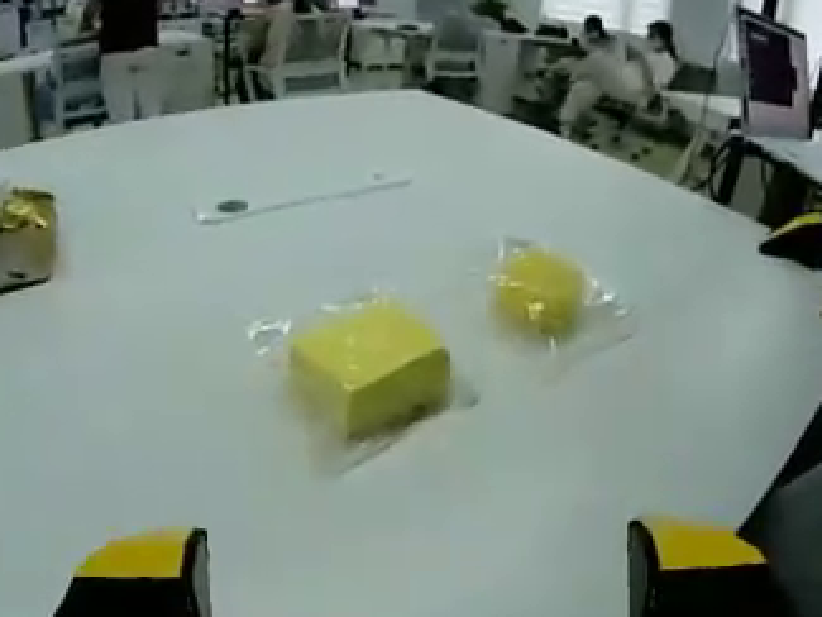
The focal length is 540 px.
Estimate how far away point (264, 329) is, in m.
0.420
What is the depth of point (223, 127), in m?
0.952
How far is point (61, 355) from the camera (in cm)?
36.2
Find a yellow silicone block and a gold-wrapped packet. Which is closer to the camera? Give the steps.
Yellow silicone block: pixel (373, 365), depth ≈ 33.4 cm
Gold-wrapped packet: pixel (13, 246), depth ≈ 41.9 cm
Depths: 33.4 < 41.9
Closer to the camera: yellow silicone block
